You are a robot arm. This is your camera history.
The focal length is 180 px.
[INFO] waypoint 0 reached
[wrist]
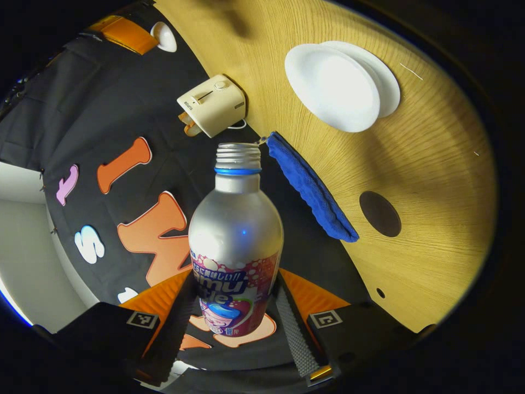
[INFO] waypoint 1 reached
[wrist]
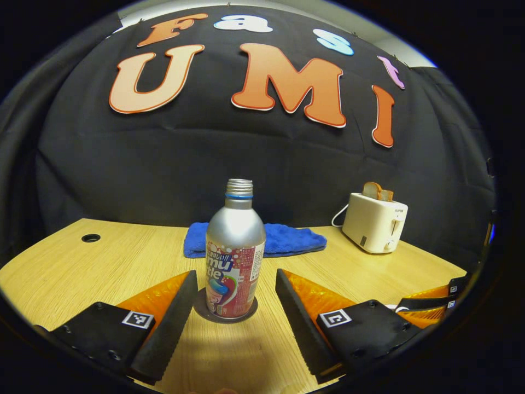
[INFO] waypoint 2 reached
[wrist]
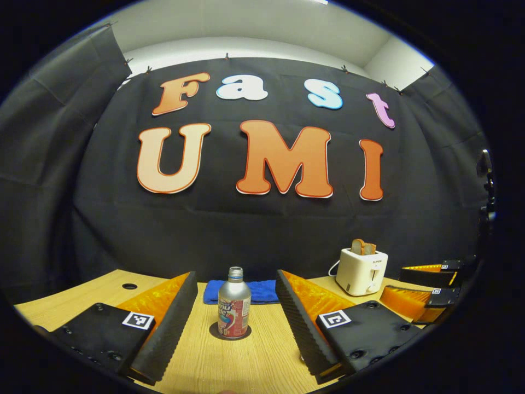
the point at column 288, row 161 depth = 58.6 cm
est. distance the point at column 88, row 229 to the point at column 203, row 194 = 49.6 cm
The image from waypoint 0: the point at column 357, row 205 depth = 29.2 cm
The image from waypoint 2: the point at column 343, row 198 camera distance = 64.2 cm
